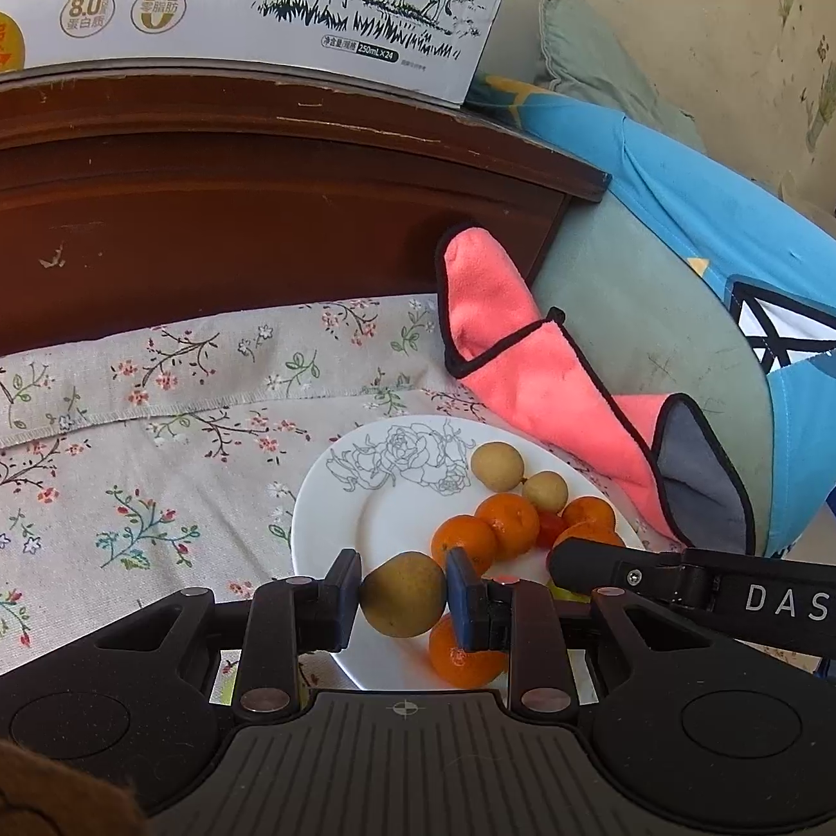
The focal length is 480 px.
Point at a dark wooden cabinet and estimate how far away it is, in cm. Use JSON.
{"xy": [214, 226], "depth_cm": 22.7}
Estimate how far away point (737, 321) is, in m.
0.27
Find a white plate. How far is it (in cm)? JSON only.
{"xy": [343, 502], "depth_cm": 22.2}
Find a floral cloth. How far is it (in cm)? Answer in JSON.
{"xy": [85, 463], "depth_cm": 20.1}
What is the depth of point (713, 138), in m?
0.83
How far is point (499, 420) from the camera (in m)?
0.34
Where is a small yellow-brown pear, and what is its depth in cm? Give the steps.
Pixel: (404, 605)
Opposite edges: (403, 552), (403, 638)
Size in pixels = 638 - 552 = 86 px
True size: about 2.6 cm
Distance from the camera = focal length * true size / size in pixels = 480 * 2.6 / 86 = 14.5 cm
